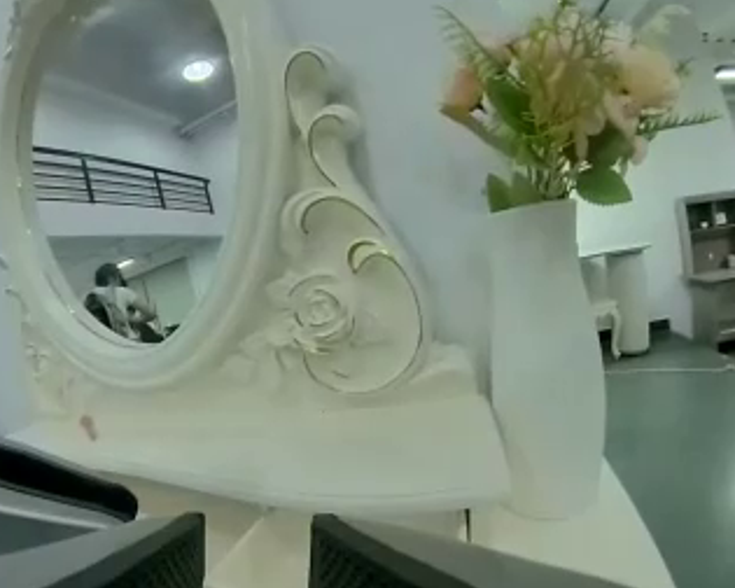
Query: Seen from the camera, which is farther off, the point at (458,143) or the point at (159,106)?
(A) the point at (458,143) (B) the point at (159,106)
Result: B
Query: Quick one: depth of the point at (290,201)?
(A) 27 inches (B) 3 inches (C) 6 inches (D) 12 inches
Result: D
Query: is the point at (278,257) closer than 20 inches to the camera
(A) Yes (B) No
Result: A
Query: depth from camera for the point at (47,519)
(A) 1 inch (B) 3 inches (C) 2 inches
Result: B
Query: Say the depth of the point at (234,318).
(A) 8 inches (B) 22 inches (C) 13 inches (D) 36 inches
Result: C
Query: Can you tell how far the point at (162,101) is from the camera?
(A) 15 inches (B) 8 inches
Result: A
